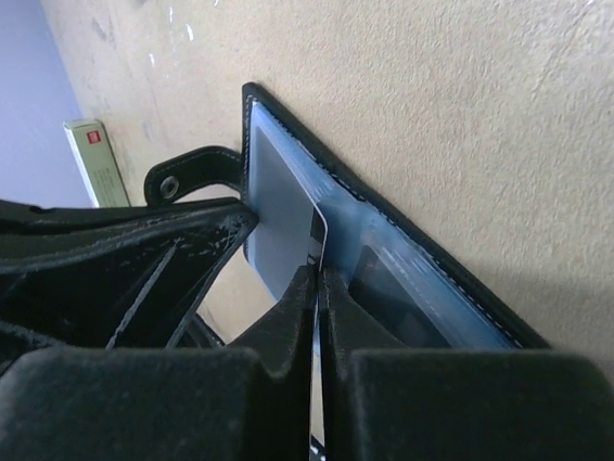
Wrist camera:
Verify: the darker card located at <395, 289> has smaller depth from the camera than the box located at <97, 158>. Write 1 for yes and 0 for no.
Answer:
1
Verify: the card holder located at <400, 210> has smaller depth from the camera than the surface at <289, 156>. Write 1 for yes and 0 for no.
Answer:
1
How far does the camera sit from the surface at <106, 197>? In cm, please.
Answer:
around 50.2 centimeters
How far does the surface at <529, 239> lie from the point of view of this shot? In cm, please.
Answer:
around 8.8 centimeters
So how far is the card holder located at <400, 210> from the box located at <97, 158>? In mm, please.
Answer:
around 456 millimeters
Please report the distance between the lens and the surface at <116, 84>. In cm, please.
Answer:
around 35.4 centimeters
